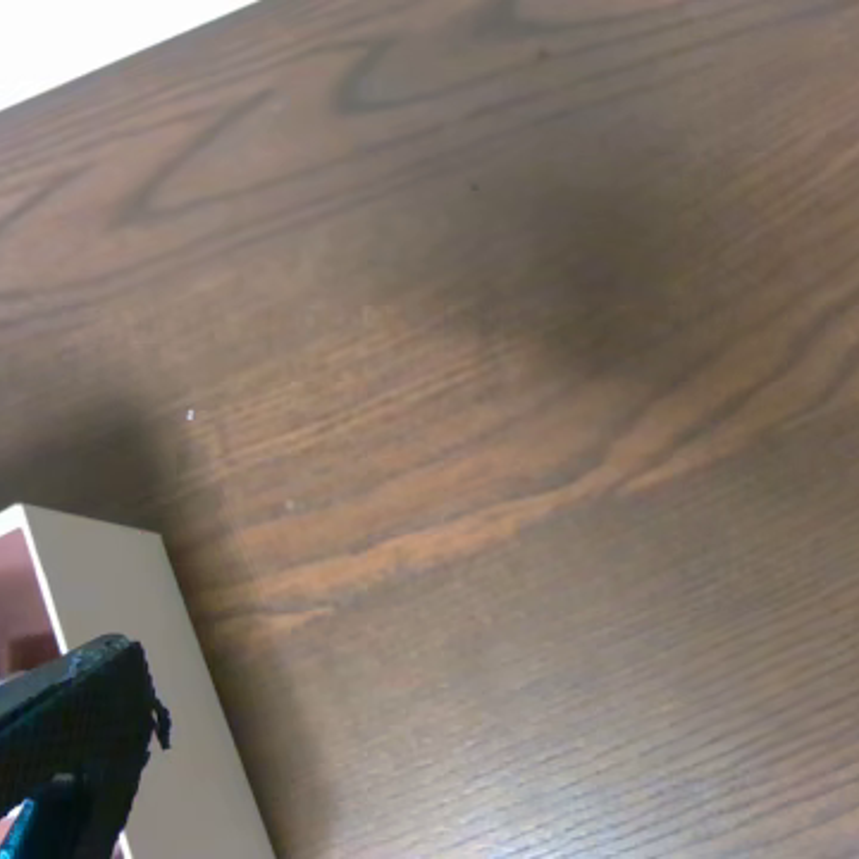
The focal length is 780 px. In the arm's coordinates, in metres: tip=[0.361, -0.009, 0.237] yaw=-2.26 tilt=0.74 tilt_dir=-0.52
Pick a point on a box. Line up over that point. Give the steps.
Box: pixel (46, 576)
Going straight down, the gripper lands at: (602, 679)
Error right in the picture ≈ -0.193 m
Error up in the picture ≈ 0.033 m
Picture right, in the arm's axes = (cos(yaw), sin(yaw)) = (cos(-2.26), sin(-2.26)) = (-0.636, -0.772)
Picture up, in the arm's axes = (-sin(yaw), cos(yaw)) = (0.772, -0.636)
Move = error right × picture right + error up × picture up = -0.193 × (-0.636, -0.772) + 0.033 × (0.772, -0.636) = (0.148, 0.128) m
Target = tip + move = (0.361, -0.009) + (0.148, 0.128) = (0.509, 0.119) m
Length of the move = √(0.148² + 0.128²) = 0.196 m
Lined up to begin with (within 0.02 m)? 0.196 ≥ 0.02, so no
